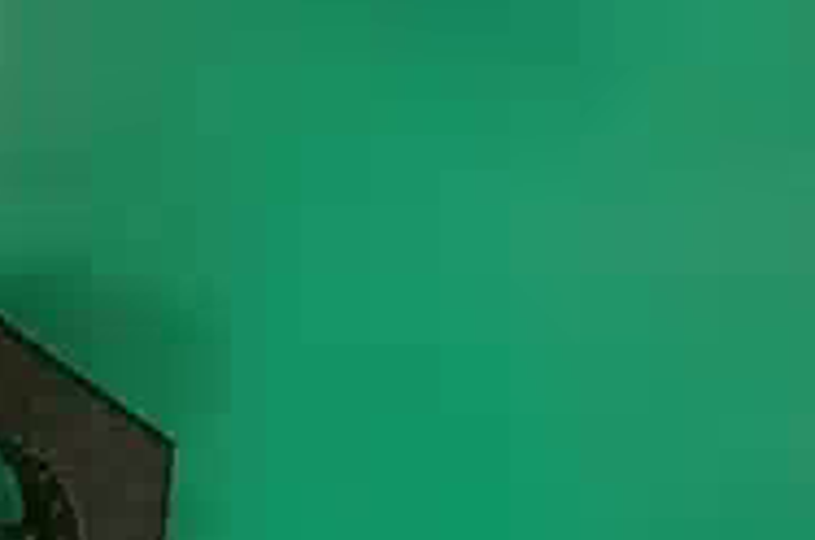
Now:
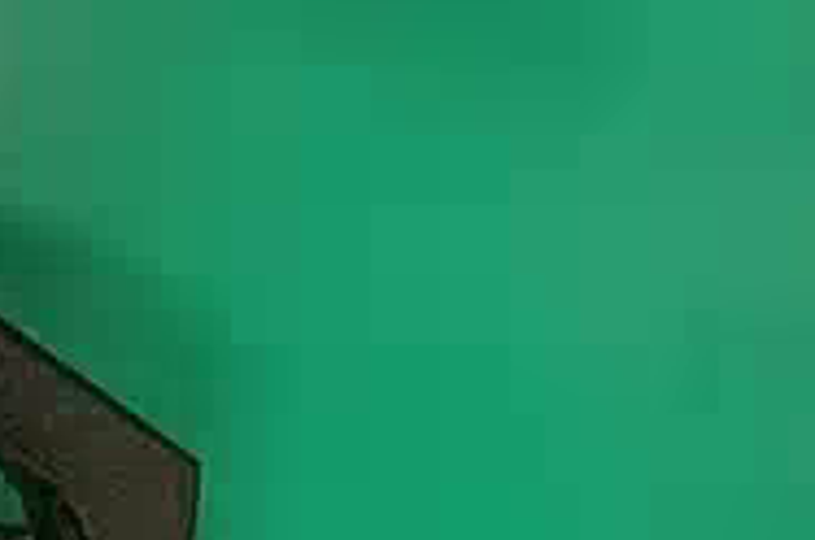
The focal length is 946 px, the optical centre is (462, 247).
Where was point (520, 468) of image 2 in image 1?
[478, 452]
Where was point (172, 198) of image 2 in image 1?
[152, 203]
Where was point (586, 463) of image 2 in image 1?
[541, 449]
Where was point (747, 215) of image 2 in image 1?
[701, 216]
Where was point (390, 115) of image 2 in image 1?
[356, 125]
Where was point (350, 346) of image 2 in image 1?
[318, 339]
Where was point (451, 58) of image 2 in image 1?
[415, 72]
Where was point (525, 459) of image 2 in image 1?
[482, 444]
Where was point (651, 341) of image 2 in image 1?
[605, 335]
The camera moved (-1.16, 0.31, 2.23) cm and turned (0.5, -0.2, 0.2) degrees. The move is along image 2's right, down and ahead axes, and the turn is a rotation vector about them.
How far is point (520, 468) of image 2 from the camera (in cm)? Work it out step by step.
In image 1: (478, 452)
Lens distortion: small
Without the rotation = (478, 452) rotated by (-0.5, 0.2, -0.2) degrees = (482, 461)
Parallax in x = 482 - 520 = -38 px
Pixels from centre = 482 - 462 = 20 px
Depth = (focal length * move right - pixels from centre * move ahead) / parallax = (946 * (-1.16) - 20 * 2.23) / (-38) = (-1097.36 - 44.6) / (-38) = -1141.96 / (-38) = 30.1 cm
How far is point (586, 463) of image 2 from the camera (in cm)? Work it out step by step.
In image 1: (541, 449)
Lens distortion: small
Without the rotation = (541, 449) rotated by (-0.5, 0.2, -0.2) degrees = (545, 457)
Parallax in x = 545 - 586 = -41 px
Pixels from centre = 545 - 462 = 83 px
Depth = (focal length * move right - pixels from centre * move ahead) / parallax = (946 * (-1.16) - 83 * 2.23) / (-41) = (-1097.36 - 185.09) / (-41) = -1282.45 / (-41) = 31.3 cm
